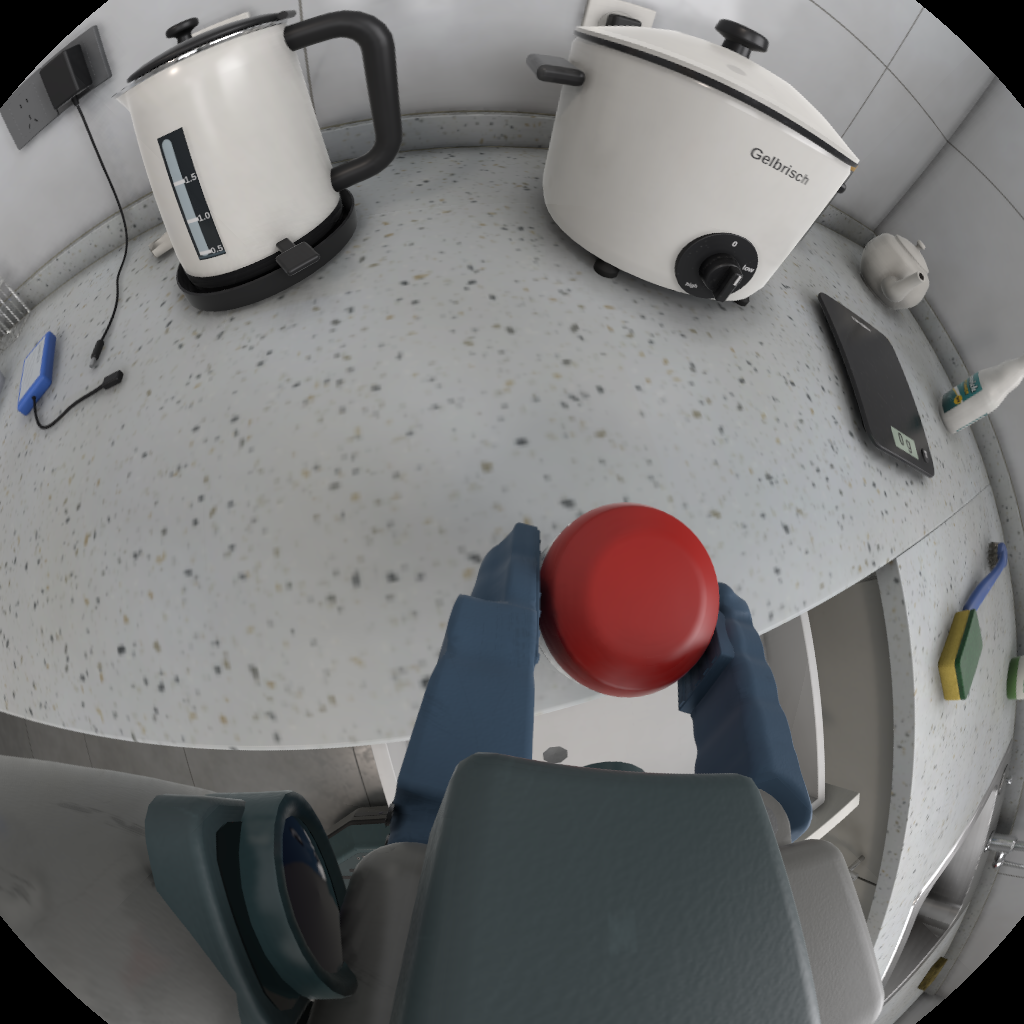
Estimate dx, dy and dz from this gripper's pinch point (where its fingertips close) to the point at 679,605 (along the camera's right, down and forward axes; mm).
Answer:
(42, 7, -43)

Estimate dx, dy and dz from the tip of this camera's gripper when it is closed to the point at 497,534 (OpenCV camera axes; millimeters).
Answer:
(-15, -8, 59)

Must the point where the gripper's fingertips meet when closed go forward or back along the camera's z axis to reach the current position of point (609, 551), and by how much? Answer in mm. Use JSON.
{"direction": "back", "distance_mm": 41}

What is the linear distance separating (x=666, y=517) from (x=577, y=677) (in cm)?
5.6

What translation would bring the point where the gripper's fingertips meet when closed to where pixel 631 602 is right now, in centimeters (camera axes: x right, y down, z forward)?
(2.6, 0.5, -4.5)

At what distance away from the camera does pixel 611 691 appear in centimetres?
10.3

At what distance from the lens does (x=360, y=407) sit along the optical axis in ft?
0.723

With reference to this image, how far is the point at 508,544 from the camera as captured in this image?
0.427 feet

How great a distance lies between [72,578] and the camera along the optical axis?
0.516ft

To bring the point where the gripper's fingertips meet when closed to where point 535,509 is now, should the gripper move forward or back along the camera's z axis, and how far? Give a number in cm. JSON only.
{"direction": "forward", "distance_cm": 6.6}

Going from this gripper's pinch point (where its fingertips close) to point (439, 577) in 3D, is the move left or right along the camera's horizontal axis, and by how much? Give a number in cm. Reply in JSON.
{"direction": "left", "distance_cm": 4.5}

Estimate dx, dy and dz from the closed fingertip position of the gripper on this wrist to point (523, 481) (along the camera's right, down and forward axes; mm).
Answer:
(-1, -37, 69)

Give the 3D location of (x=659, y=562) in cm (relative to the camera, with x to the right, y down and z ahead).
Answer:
(4.3, 1.5, 10.9)

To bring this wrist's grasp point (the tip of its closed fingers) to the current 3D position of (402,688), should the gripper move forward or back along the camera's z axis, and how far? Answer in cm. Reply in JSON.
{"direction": "forward", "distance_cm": 3.0}

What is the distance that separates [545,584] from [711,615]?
0.054 metres

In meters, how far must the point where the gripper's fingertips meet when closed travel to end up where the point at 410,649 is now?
0.085

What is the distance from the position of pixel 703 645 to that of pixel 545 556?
0.188 ft

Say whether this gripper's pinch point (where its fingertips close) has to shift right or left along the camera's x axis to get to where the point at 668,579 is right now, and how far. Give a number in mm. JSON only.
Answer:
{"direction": "right", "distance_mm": 39}

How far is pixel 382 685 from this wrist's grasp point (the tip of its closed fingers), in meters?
0.104

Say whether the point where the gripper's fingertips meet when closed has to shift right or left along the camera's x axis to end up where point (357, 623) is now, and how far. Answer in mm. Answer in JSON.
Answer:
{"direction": "left", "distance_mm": 87}
